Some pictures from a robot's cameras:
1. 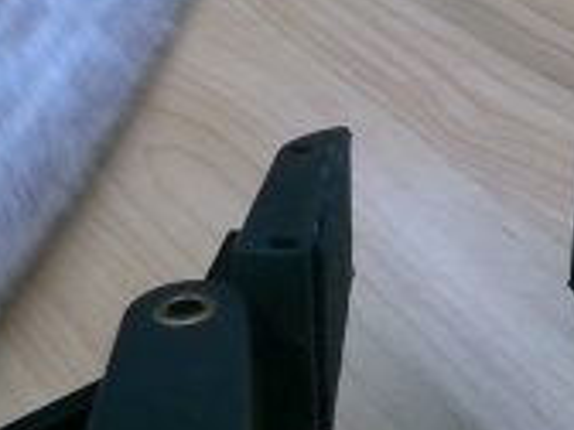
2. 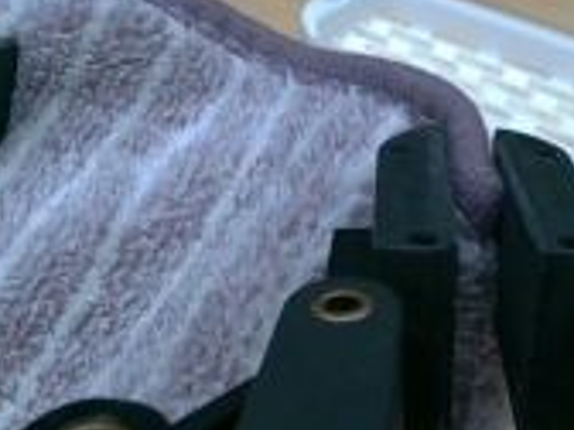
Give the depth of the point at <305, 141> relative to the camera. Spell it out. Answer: eleven centimetres
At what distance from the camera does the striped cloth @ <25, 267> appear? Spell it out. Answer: twelve centimetres
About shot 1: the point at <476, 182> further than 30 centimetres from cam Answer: no
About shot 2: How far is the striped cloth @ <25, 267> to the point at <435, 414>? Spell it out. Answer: seven centimetres
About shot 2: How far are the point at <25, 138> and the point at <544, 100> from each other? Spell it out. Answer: nineteen centimetres
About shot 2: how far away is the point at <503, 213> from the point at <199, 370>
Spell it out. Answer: four centimetres
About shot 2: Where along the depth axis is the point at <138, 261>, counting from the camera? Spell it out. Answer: eleven centimetres
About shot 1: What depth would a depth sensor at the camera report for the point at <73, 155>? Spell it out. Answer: seventeen centimetres
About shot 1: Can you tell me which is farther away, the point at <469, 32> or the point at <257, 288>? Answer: the point at <469, 32>
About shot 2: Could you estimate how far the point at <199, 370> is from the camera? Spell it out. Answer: ten centimetres
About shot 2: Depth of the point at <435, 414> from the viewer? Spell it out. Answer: seven centimetres
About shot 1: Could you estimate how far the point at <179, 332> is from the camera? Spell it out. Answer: seven centimetres
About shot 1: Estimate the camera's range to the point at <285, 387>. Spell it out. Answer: eight centimetres
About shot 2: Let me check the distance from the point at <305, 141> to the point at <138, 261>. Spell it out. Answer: three centimetres
